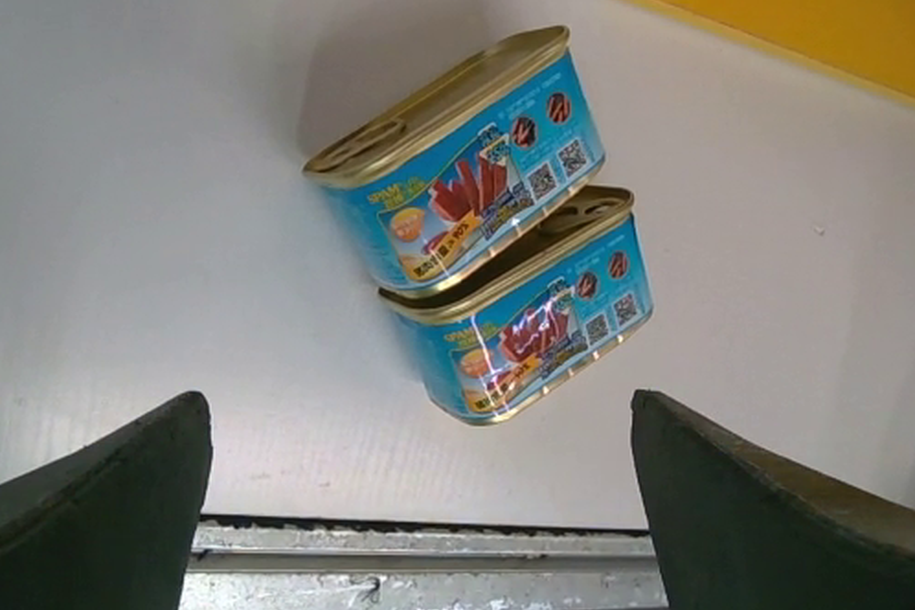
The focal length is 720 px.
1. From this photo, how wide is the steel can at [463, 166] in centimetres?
6.3 centimetres
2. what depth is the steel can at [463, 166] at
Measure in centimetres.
22.9 centimetres
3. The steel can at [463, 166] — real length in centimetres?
9.3 centimetres
